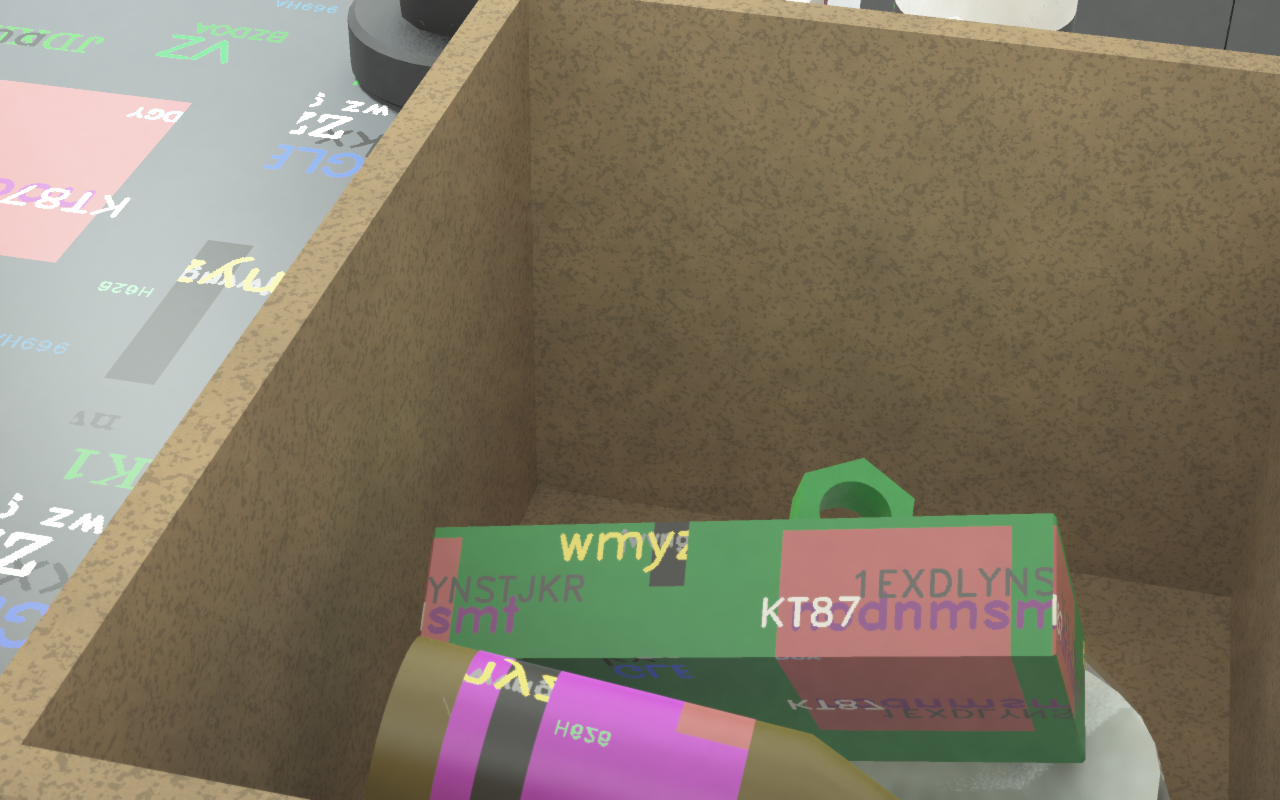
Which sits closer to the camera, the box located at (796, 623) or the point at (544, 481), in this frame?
box located at (796, 623)

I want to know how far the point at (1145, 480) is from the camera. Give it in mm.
773

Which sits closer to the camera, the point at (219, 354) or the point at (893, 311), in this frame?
point at (893, 311)

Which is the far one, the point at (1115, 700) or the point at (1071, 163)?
point at (1071, 163)

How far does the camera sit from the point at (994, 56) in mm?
692

